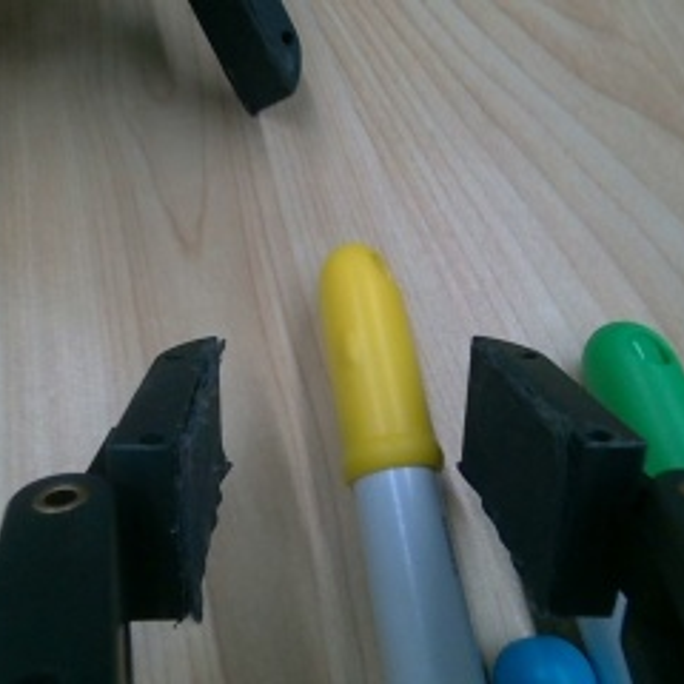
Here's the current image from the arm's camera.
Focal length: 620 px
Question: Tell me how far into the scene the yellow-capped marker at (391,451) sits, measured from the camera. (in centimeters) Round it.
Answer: I'd say 10 cm.

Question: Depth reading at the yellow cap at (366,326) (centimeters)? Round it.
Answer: The camera is 11 cm from the yellow cap at (366,326).

